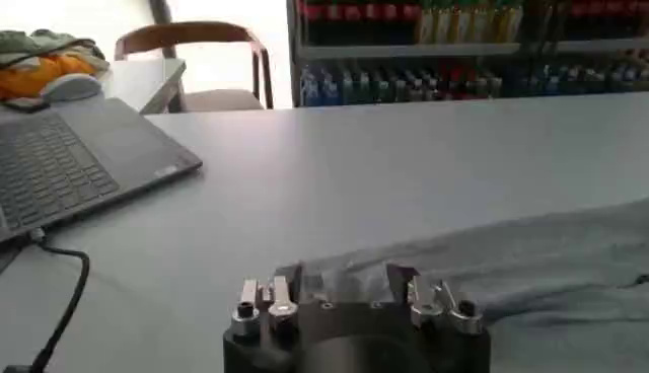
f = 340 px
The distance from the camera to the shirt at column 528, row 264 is 12.5 in.
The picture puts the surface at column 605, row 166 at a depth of 18.2 in.
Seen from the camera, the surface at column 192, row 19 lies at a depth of 67.1 in.
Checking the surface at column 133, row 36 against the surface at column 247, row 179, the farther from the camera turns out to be the surface at column 133, row 36.
